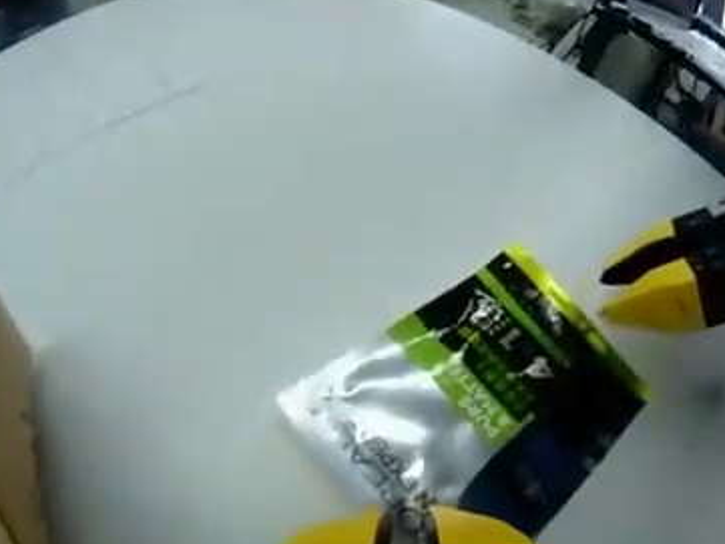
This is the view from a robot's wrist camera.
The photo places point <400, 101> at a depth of 35.4 centimetres.
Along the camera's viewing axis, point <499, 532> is 8.0 centimetres out.
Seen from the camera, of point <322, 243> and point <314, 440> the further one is point <322, 243>.
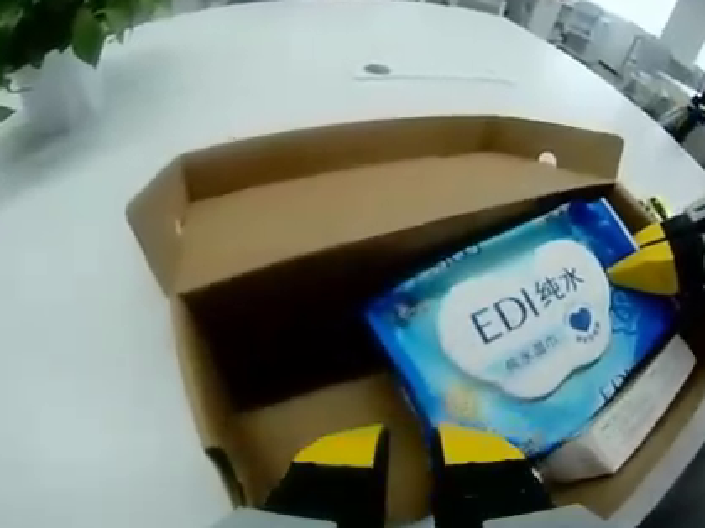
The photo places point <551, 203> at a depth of 19.3 centimetres.
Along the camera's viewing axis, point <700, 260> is 12.1 centimetres out.
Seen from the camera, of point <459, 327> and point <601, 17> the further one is point <601, 17>.
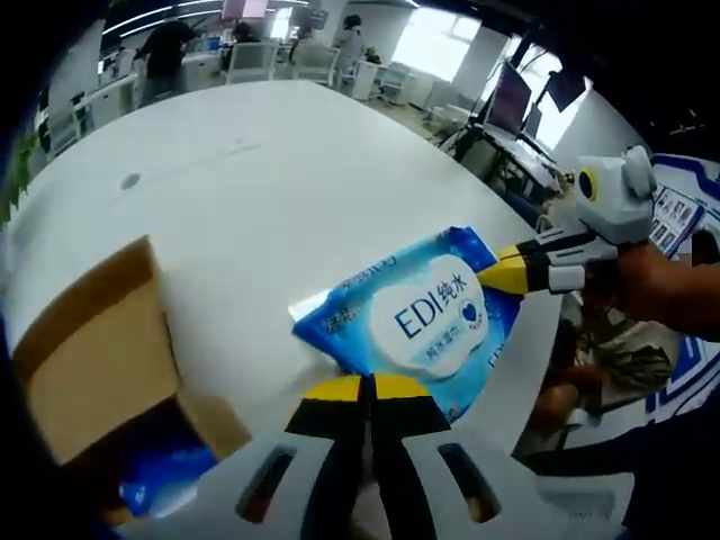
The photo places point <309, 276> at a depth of 22.7 centimetres.
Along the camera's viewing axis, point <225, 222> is 23.3 centimetres out.
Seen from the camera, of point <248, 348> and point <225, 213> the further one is point <225, 213>.
